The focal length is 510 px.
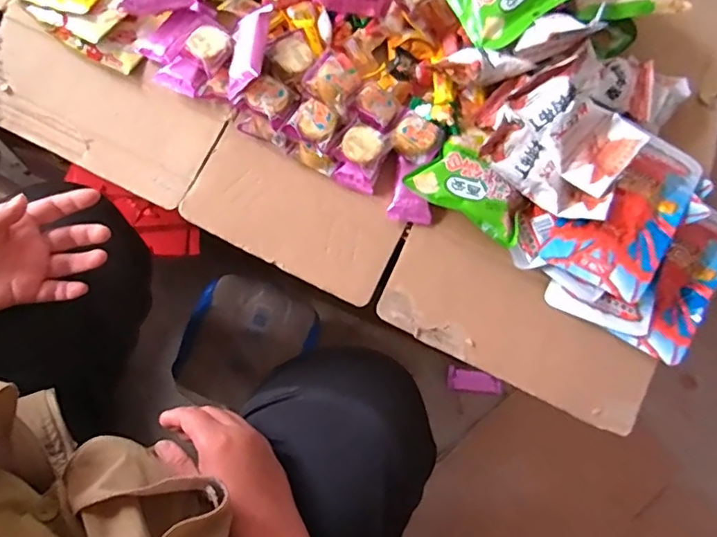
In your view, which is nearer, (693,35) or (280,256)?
(280,256)

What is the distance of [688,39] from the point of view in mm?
667

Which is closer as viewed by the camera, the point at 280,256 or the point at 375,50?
the point at 280,256

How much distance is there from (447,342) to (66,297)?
1.202 ft

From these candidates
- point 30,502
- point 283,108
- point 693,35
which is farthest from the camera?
point 693,35

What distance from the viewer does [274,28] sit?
55.2cm

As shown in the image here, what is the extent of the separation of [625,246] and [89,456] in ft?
1.64

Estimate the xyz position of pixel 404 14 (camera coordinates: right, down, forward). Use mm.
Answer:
(52, -291, 581)

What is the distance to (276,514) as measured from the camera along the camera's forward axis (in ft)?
1.25

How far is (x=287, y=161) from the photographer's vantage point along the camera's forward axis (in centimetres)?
53.7

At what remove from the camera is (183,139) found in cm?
53.3

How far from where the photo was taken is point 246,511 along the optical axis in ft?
1.21

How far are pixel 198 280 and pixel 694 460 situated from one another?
0.97m

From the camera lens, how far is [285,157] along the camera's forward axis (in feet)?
1.76

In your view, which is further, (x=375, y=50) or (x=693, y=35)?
(x=693, y=35)

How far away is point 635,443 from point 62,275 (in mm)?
959

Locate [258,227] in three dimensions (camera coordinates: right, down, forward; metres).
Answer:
(-0.106, -0.043, 0.524)

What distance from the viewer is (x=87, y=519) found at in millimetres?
323

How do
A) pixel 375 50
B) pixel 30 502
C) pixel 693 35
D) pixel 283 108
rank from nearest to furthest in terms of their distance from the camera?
pixel 30 502 < pixel 283 108 < pixel 375 50 < pixel 693 35

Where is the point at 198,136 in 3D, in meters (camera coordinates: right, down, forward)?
(-0.172, -0.141, 0.533)

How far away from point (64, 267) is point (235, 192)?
0.18 metres

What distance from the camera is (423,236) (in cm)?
53.6

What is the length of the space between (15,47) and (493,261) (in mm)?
570
